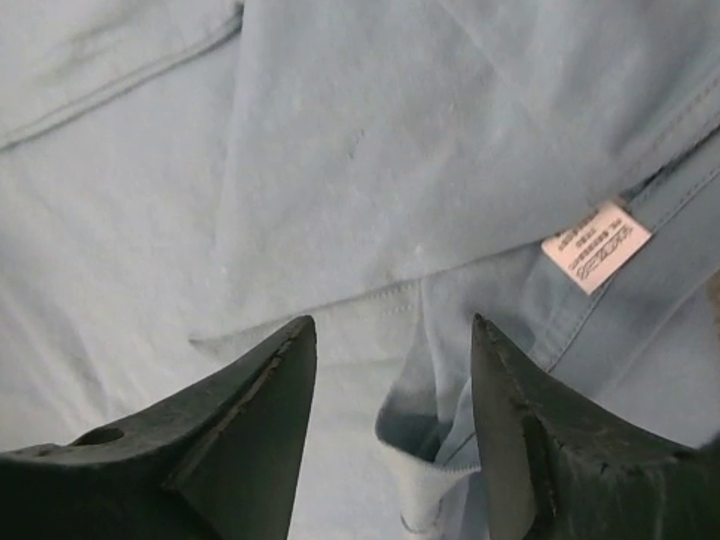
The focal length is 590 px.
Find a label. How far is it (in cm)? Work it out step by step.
Location: (594, 249)
Endpoints: (564, 271), (624, 211)
Span in the image = √((624 - 564)² + (271 - 211)²) = 85 px
True span ≈ 2.3 cm
Depth = focal length × true span / span in the image = 590 × 2.3 / 85 = 16.0 cm
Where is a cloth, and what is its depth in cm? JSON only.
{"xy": [167, 174], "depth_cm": 25.1}
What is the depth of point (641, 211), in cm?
15.6
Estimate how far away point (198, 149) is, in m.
0.239
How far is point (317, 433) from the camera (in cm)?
25.2
